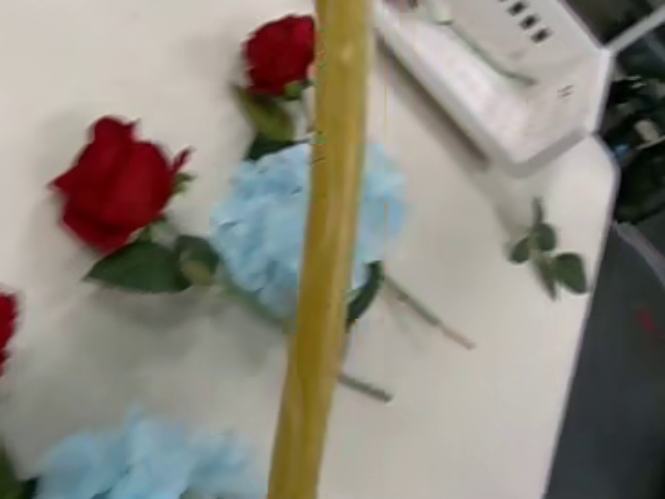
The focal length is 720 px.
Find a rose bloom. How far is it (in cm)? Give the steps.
Pixel: (279, 55)
Opposite edges: (279, 20), (279, 97)
Size in the image = 97 - 20 = 77 px
Actual size ~ 6.5 cm
Depth = focal length * actual size / size in the image = 720 * 6.5 / 77 = 60.8 cm
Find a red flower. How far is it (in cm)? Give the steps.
Pixel: (115, 184)
Opposite edges: (79, 236), (147, 142)
Size in the image = sqrt((147 - 79)**2 + (236 - 142)**2) = 116 px
Actual size ~ 7.5 cm
Depth = focal length * actual size / size in the image = 720 * 7.5 / 116 = 46.6 cm
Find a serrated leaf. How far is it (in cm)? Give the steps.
Pixel: (139, 266)
Opposite edges: (93, 266), (179, 266)
Size in the image = 179 - 93 = 86 px
Actual size ~ 5.4 cm
Depth = focal length * actual size / size in the image = 720 * 5.4 / 86 = 45.2 cm
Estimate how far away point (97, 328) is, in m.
0.45
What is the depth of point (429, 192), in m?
0.76
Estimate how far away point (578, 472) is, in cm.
203.6
